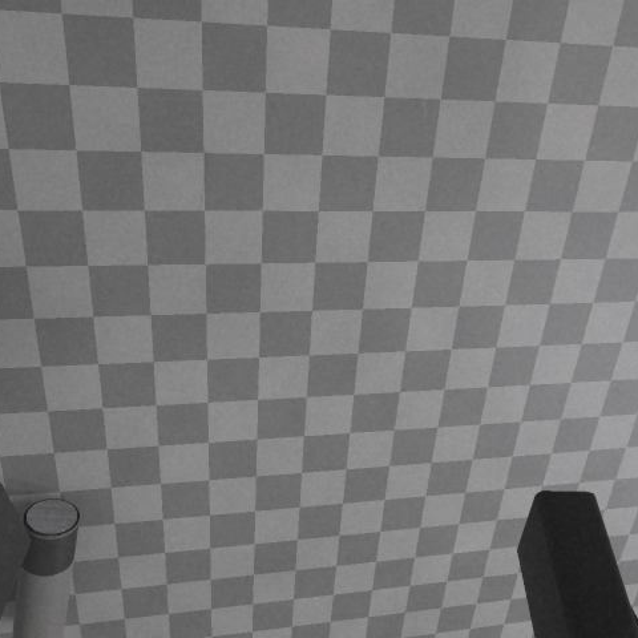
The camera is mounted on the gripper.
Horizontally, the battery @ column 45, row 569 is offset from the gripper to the left.
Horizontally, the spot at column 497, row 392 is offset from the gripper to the right.
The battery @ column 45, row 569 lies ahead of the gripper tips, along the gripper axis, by four centimetres.
